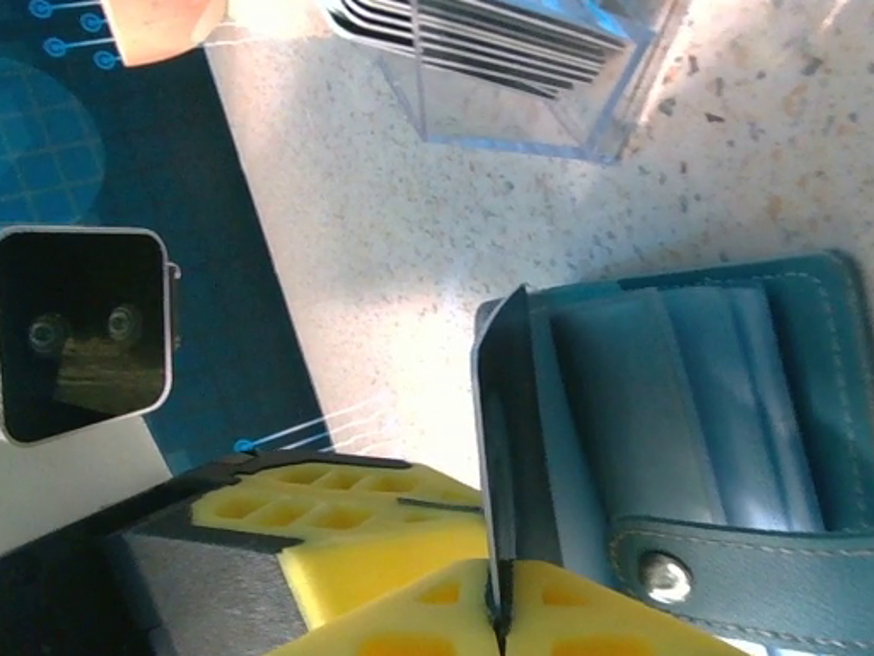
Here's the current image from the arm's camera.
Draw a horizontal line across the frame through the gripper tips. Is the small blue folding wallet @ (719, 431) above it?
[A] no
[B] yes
[B]

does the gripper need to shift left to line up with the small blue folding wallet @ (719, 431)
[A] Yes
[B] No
[B]

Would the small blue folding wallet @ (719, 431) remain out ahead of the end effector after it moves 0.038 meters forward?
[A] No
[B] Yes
[A]

